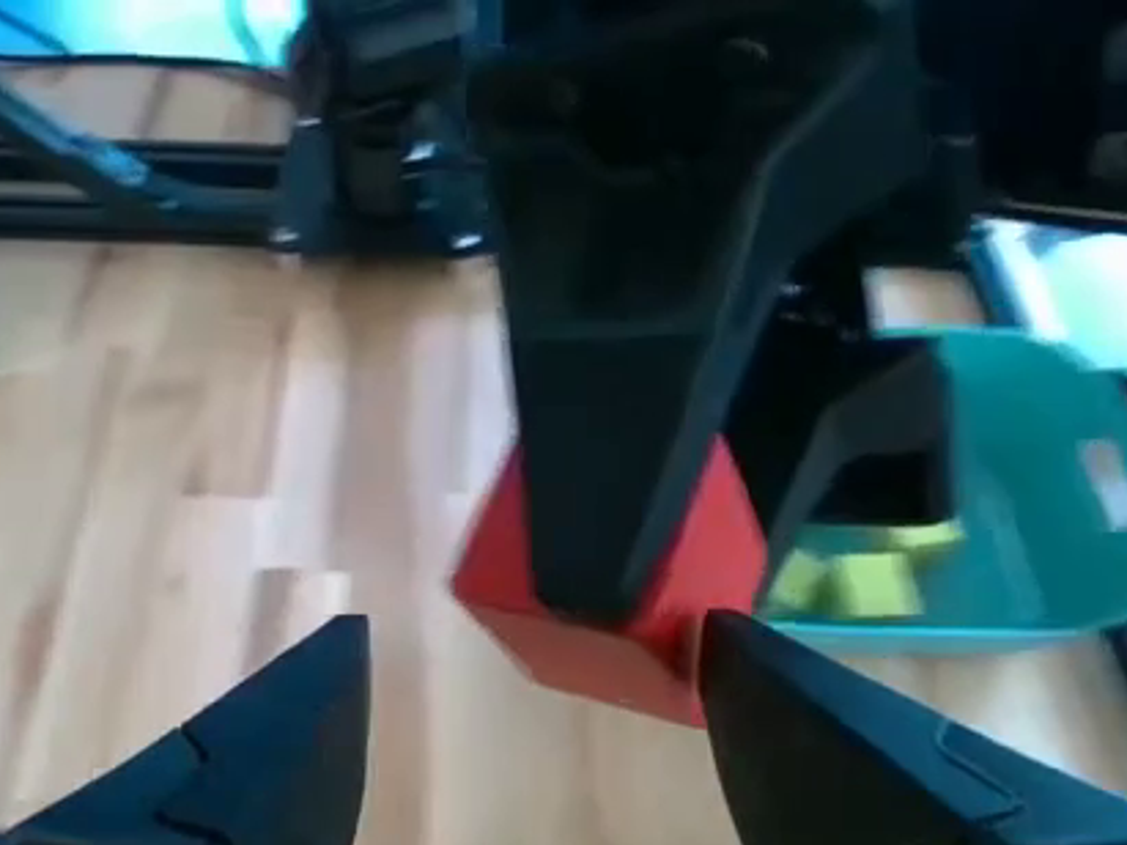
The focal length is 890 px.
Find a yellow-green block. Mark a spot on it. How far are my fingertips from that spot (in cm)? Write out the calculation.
Where the fingertips would meet: pixel (547, 648), depth ≈ 10.9 cm
Yellow-green block: pixel (873, 574), depth ≈ 40.1 cm
Forward = object depth − fingertip depth = 40.1 − 10.9 = 29.2 cm
Right of the fingertips ≈ 17.6 cm
Down from the fingertips ≈ 1.7 cm
Straight-line distance = √(forward² + right² + down²) = √(29.2² + 17.6² + 1.7²) = 34.1 cm
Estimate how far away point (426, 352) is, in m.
0.51
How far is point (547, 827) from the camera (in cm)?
37.5
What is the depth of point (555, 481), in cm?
12.1
